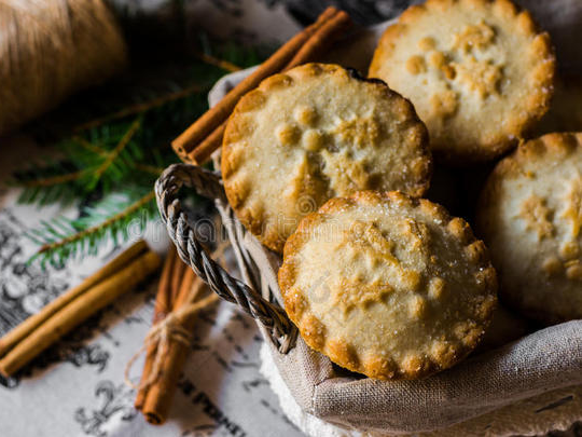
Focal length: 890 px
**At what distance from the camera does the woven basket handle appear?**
About 26.5 cm.

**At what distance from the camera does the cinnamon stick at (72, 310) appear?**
About 35.0 cm.

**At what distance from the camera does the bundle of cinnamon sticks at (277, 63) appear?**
About 32.5 cm.

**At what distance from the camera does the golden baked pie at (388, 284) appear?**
About 26.6 cm.

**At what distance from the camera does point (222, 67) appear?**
About 38.1 cm.

